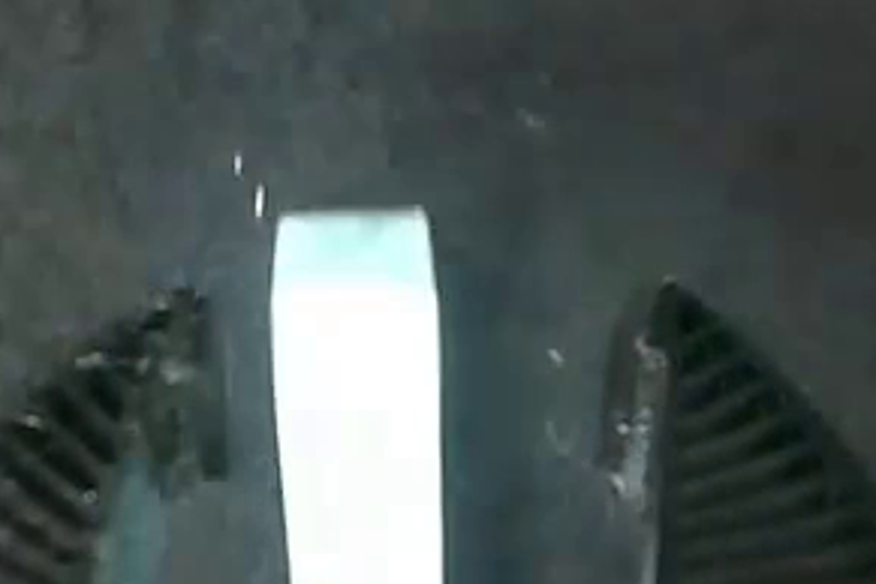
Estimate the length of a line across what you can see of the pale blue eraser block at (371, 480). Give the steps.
Physical span ~ 1.7 cm
Edges: (280, 483), (443, 479)
Apparent span = sqrt((443 - 280)**2 + (483 - 479)**2) = 163 px
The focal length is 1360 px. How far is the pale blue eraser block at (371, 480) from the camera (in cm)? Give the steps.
Distance = focal length * physical span / apparent span = 1360 * 1.7 / 163 = 14.2 cm
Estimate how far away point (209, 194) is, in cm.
14.9
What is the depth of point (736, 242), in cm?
15.0
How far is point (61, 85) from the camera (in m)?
0.144
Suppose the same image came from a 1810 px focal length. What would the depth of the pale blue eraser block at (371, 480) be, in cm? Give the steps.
Distance = focal length * physical span / apparent span = 1810 * 1.7 / 163 = 18.9 cm
